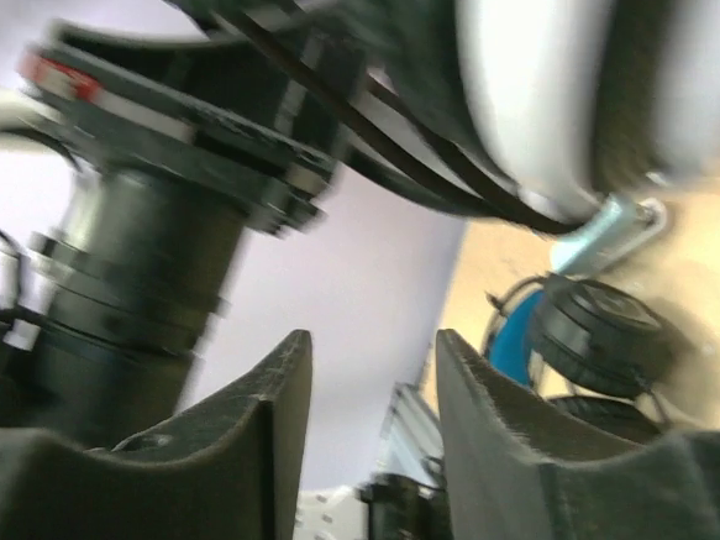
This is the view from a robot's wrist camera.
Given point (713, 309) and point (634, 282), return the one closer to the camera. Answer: Point (713, 309) is in front.
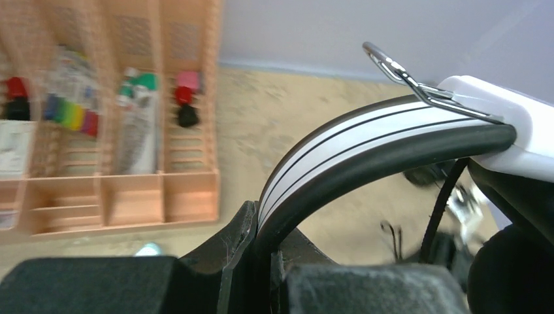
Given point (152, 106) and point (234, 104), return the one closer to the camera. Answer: Point (152, 106) is in front.
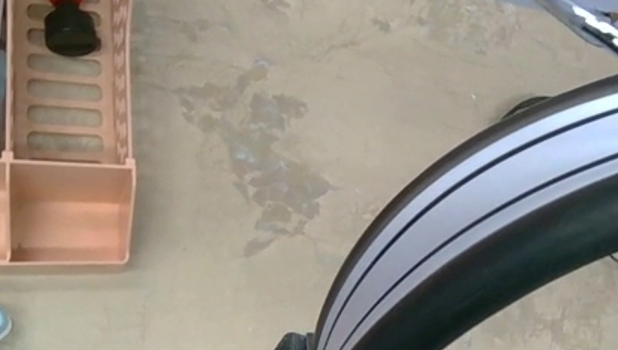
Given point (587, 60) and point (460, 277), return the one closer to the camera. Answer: Point (460, 277) is in front.
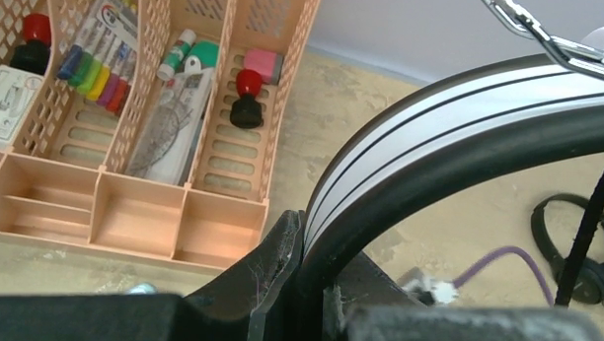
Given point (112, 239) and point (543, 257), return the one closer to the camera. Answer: Point (112, 239) is in front.
